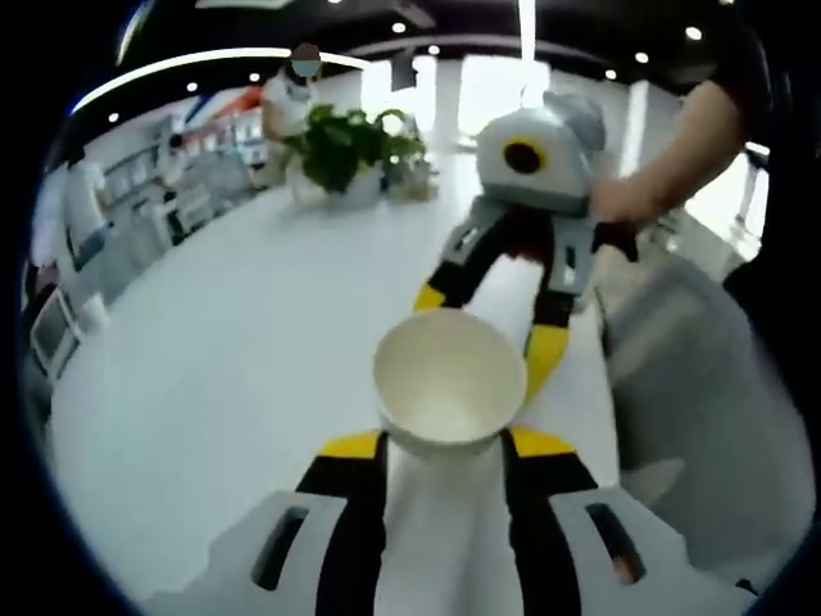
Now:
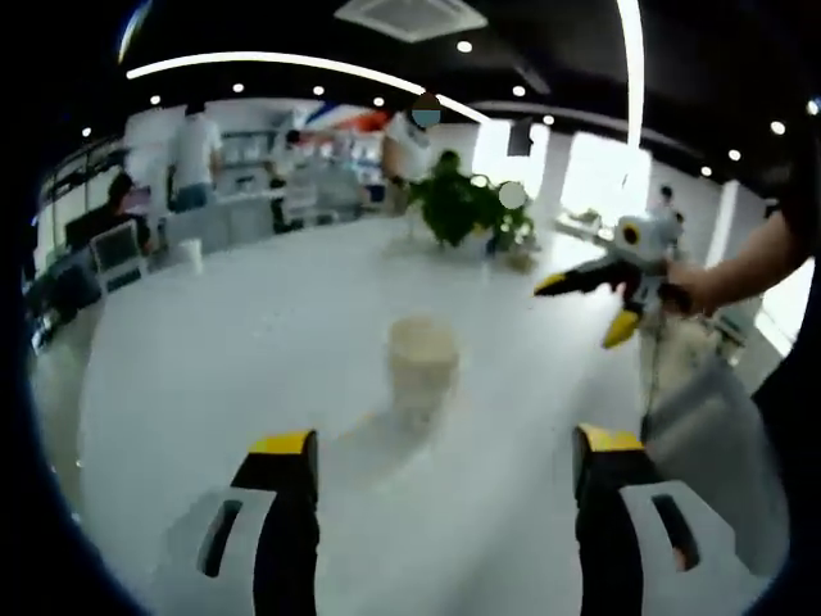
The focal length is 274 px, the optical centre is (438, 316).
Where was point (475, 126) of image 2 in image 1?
[357, 72]
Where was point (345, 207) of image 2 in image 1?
[238, 193]
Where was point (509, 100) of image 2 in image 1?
[390, 40]
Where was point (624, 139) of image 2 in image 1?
[517, 54]
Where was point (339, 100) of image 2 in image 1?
[214, 89]
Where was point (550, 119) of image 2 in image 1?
[436, 49]
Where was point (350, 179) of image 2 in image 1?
[238, 163]
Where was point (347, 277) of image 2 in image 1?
[237, 267]
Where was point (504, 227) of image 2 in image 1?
[394, 159]
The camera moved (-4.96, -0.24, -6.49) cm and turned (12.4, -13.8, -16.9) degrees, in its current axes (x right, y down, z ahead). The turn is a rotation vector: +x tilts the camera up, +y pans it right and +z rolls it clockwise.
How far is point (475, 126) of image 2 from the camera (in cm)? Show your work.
Match in image 1: (357, 72)
Lens distortion: too large to triangulate
Estimated depth ≈ 477.7 cm
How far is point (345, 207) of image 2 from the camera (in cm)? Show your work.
Match in image 1: (238, 193)
Lens distortion: too large to triangulate
Estimated depth ≈ 226.7 cm
